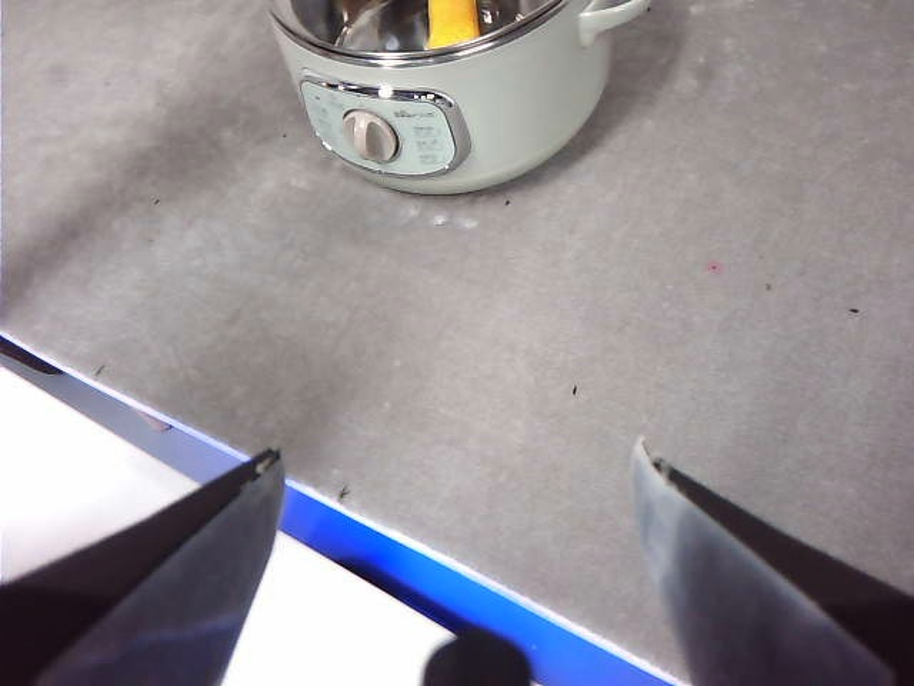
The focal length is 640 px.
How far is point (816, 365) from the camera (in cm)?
39.8
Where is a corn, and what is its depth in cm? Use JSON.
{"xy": [452, 22], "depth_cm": 49.4}
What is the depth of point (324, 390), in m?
0.442
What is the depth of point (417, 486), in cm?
40.1
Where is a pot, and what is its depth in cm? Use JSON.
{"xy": [500, 127], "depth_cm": 42.7}
